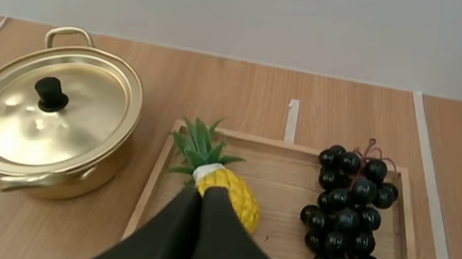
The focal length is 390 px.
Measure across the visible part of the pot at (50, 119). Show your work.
Actual span ≈ 16.8 cm
Opposite edges: (3, 66), (113, 176)
Span in pixels = √((113 − 3)² + (176 − 66)²) = 156 px
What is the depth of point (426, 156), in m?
0.459
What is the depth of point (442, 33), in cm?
46.3
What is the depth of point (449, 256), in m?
0.374
